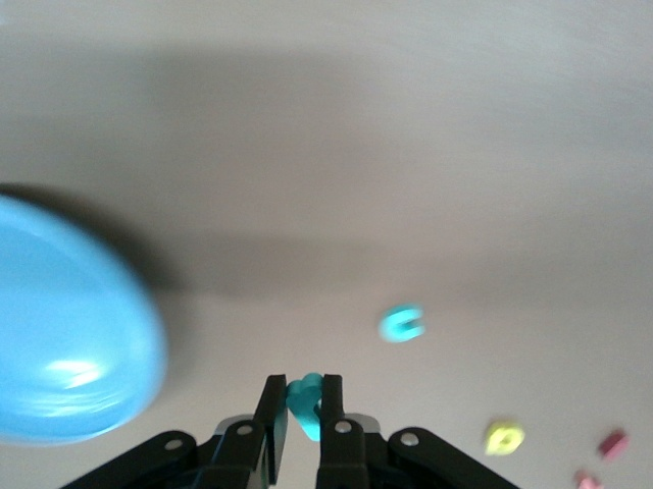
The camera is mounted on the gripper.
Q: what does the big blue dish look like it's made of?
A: it looks like shiny plastic.
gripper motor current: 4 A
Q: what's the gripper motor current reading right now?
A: 4 A
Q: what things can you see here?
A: a blue bowl or plate, black gripper fingers, and small teal, yellow and pinkish-red pieces
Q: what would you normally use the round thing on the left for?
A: holding or serving food
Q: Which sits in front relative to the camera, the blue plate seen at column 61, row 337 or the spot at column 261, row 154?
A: The spot at column 261, row 154
